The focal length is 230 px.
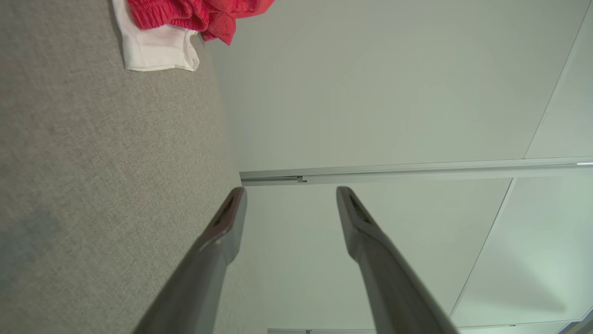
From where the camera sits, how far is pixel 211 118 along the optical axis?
1.052ft

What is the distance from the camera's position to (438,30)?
1.885 feet

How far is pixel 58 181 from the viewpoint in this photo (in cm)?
11.4

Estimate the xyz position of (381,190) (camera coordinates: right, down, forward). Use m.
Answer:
(0.311, 0.050, 0.840)

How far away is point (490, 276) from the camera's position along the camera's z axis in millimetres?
1072

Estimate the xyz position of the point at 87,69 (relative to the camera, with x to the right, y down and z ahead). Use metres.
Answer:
(-0.128, -0.066, 0.132)

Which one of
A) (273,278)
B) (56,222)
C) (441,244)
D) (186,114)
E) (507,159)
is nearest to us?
(56,222)

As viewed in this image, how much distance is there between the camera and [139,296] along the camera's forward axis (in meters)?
0.17

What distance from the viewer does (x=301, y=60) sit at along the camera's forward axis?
0.62 metres

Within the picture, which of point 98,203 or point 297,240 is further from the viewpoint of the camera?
point 297,240

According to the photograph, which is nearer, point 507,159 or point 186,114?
point 186,114

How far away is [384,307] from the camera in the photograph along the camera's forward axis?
0.06m

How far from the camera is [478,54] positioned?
59.9cm

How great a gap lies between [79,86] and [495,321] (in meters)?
1.96

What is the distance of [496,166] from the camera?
0.77m

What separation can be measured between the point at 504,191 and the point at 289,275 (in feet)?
3.13

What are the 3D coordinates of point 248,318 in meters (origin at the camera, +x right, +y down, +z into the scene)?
(-0.093, 0.268, 0.426)

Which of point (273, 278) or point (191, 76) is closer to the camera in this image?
point (191, 76)

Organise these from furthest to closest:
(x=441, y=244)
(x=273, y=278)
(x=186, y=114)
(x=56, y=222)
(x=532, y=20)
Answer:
(x=273, y=278) > (x=441, y=244) > (x=532, y=20) > (x=186, y=114) > (x=56, y=222)

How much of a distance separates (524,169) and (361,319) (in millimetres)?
1057

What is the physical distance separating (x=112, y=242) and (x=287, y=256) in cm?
93.2

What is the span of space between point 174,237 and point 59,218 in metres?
0.10

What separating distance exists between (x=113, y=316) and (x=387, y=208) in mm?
874
